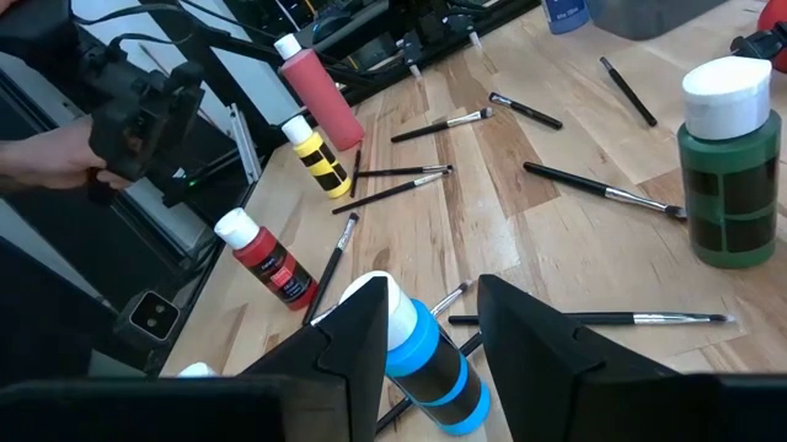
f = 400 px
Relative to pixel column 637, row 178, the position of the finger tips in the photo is lower.
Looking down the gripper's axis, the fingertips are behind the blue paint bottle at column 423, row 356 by 4.3cm.
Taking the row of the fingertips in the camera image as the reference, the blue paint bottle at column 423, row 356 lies below it.
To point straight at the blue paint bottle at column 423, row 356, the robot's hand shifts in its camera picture down.
